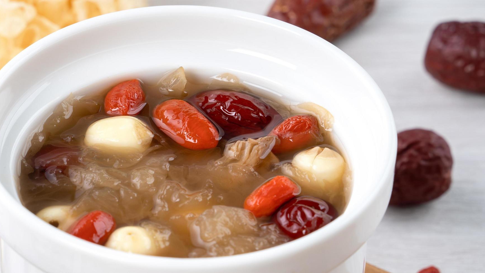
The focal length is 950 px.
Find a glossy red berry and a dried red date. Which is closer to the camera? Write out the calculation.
Glossy red berry: pixel (271, 196), depth ~ 22.6 cm
Dried red date: pixel (236, 111), depth ~ 25.2 cm
Depths: 22.6 < 25.2
Closer to the camera: glossy red berry
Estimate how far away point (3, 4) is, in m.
0.34
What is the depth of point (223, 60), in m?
0.26
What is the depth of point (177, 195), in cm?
22.5
